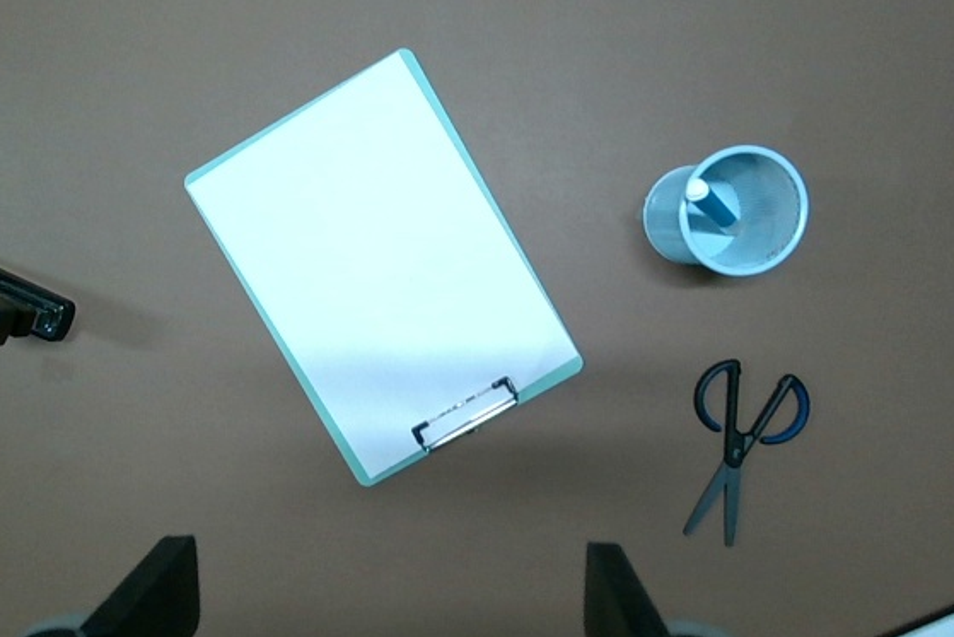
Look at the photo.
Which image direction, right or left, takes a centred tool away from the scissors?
Left.
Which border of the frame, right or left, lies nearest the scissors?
Right.
